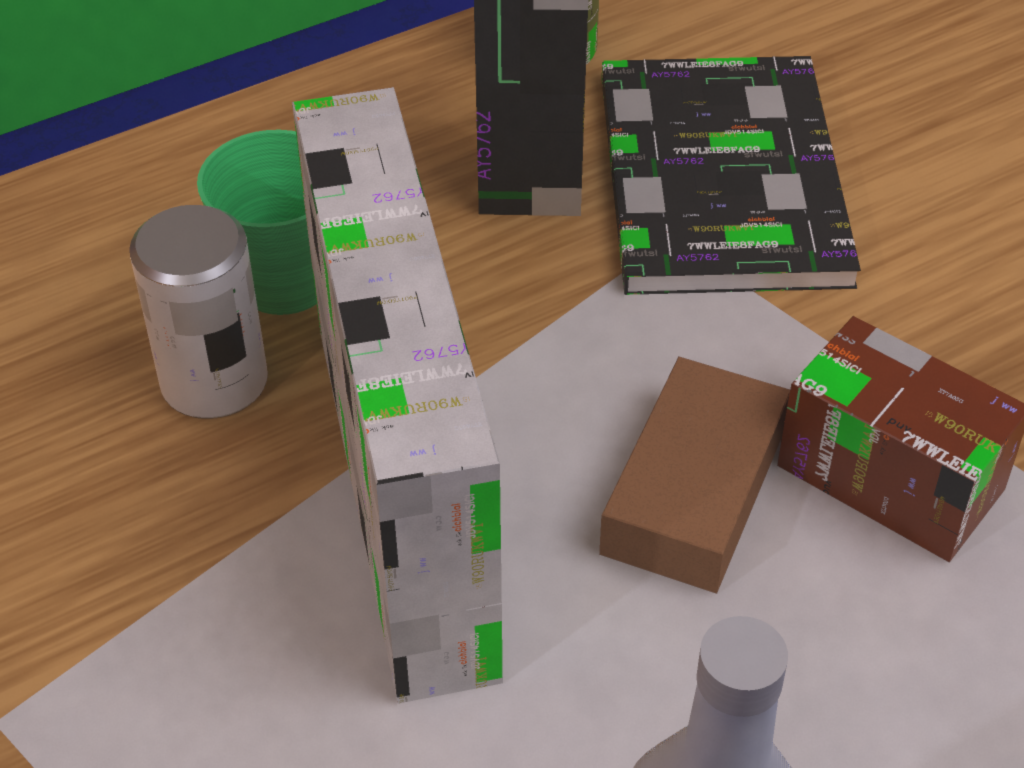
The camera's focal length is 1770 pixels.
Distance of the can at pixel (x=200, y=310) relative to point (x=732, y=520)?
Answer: Roughly 32 centimetres
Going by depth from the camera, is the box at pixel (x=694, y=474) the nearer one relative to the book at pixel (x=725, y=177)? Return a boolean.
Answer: True
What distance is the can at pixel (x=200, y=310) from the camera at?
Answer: Roughly 100 centimetres
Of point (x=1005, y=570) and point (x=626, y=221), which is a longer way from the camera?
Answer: Point (x=626, y=221)
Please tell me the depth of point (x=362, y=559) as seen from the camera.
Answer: Roughly 100 centimetres
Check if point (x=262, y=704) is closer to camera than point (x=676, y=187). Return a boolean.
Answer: True
